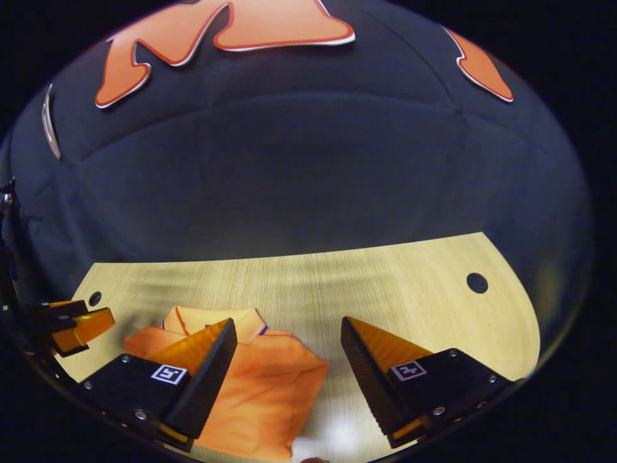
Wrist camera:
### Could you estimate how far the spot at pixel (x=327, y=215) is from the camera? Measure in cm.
Looks like 31.1cm.

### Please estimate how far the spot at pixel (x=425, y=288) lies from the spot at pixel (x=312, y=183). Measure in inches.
It comes to 9.8in.

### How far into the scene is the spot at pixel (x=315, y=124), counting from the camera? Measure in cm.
I'd say 21.0cm.

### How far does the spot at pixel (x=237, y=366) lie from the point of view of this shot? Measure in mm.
Its depth is about 194mm.

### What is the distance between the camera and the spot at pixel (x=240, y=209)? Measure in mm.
Estimated at 290mm.

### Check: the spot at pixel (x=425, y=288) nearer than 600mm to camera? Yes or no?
yes

